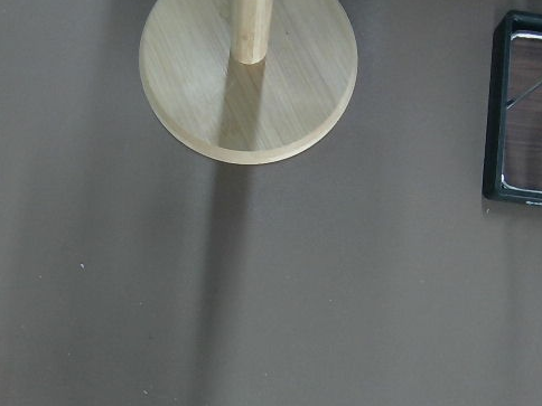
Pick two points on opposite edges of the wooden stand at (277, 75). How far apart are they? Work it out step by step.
Actual size ≈ 14.7 cm
Edge pixels: (141, 75), (355, 75)
Apparent size = 355 − 141 = 214 px
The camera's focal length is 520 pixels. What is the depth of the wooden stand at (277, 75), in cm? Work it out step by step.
Distance = focal length × actual size / apparent size = 520 × 14.7 / 214 = 35.7 cm
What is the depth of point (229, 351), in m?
0.338
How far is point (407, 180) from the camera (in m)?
0.357
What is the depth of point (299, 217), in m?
0.352
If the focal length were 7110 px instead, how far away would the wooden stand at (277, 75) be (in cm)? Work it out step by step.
Distance = focal length × actual size / apparent size = 7110 × 14.7 / 214 = 488.4 cm
